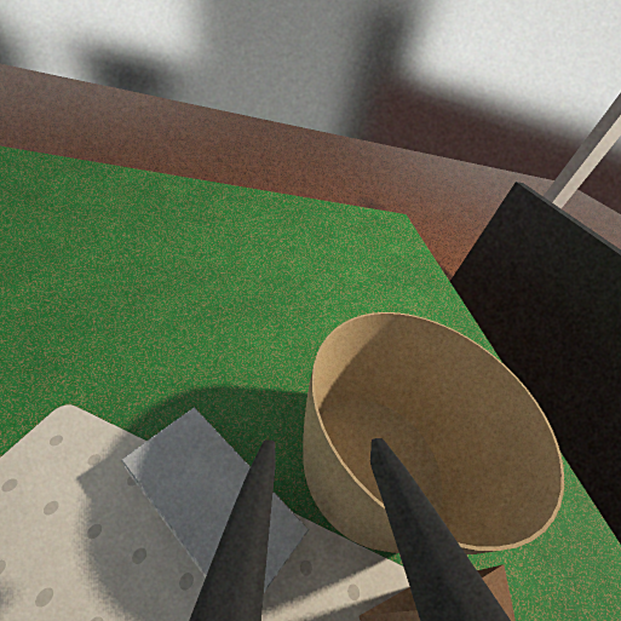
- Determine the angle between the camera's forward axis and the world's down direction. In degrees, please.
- 49°
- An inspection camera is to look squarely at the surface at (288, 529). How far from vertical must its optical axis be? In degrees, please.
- 0°
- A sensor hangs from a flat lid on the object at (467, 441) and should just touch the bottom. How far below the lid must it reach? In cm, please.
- 10.6 cm
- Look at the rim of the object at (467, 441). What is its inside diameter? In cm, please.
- 15.2 cm
